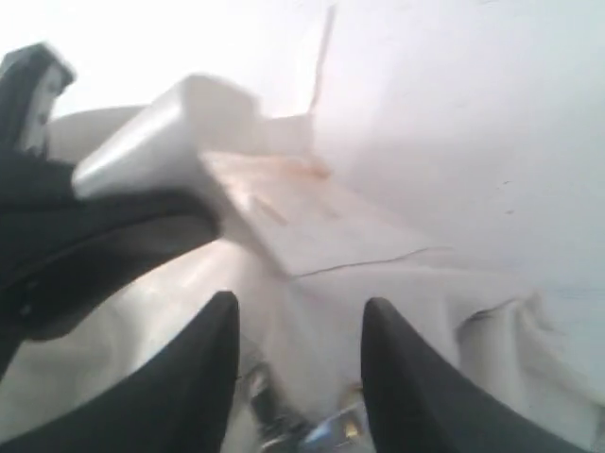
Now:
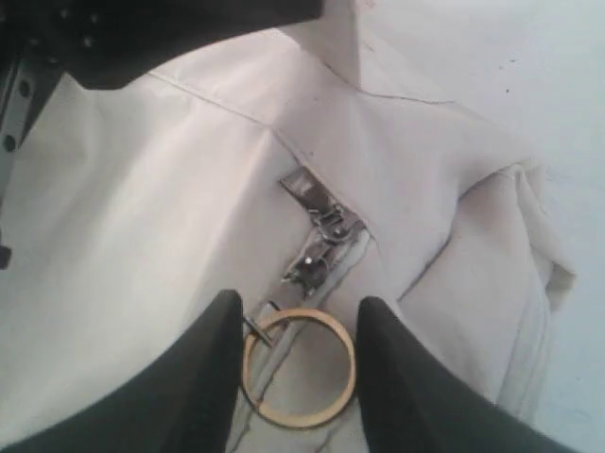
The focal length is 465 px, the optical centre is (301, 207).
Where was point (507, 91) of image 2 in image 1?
[513, 212]
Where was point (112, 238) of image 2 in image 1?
hidden
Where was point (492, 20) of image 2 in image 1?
[480, 149]
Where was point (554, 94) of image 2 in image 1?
[562, 208]
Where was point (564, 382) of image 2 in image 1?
out of view
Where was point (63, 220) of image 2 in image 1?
hidden
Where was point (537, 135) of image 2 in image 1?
[557, 252]
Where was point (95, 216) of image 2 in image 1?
hidden
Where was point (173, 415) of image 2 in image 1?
on the gripper
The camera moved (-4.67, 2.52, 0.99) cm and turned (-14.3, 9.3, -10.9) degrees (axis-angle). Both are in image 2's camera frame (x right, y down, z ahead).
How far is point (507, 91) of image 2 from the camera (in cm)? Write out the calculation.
In image 1: (513, 212)
Lens distortion: small
With the camera's turn undone = (513, 212) rotated by (14.3, -9.3, 10.9) degrees = (437, 129)
Shift in x = 437 - 507 = -70 px
Pixels from centre = 437 - 301 = 136 px
Depth = (focal length × move right - pixels from centre × move ahead) / shift = (465 × (-4.67) - 136 × 0.99) / (-70) = (-2171.55 - 134.64) / (-70) = -2306.19 / (-70) = 32.9 cm
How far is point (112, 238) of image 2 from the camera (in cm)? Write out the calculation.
In image 1: hidden, so can't triangulate
Estimated depth ≈ 29.3 cm
